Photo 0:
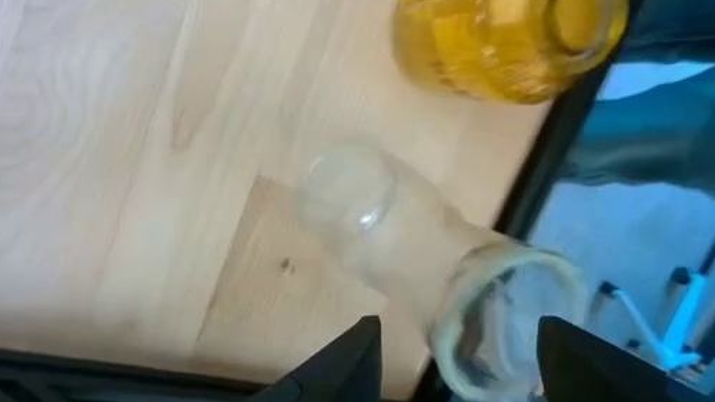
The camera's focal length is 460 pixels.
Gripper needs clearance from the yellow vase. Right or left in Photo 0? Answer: left
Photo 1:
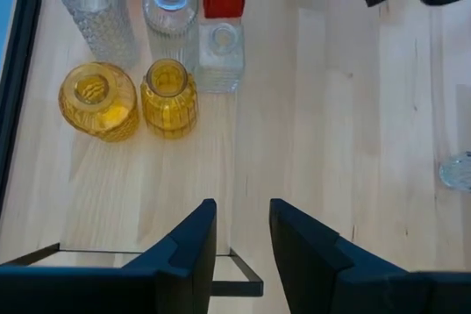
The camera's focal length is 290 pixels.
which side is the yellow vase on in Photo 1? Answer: left
